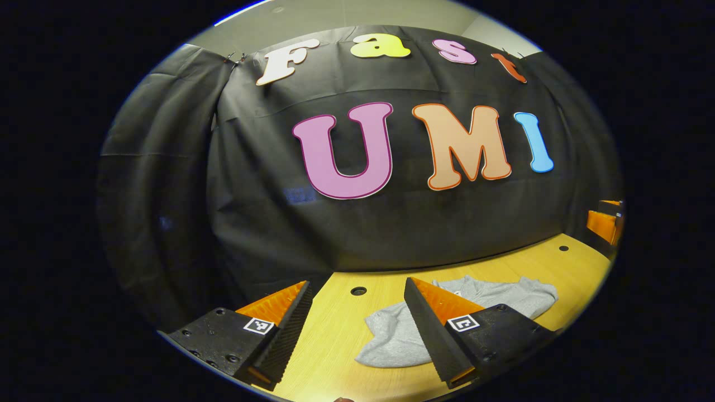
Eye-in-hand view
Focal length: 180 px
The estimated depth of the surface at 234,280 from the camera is 0.575 m.
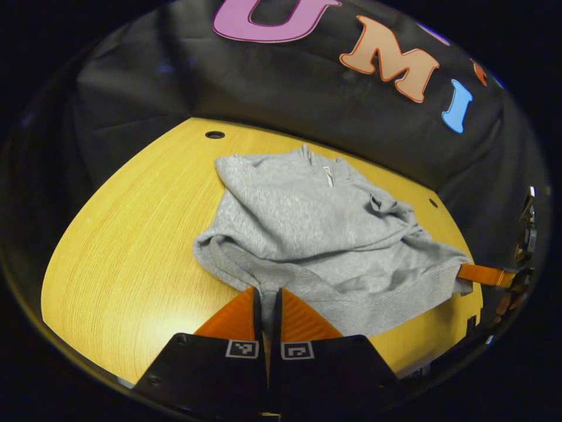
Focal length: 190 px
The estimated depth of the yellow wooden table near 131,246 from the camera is 0.186 m.
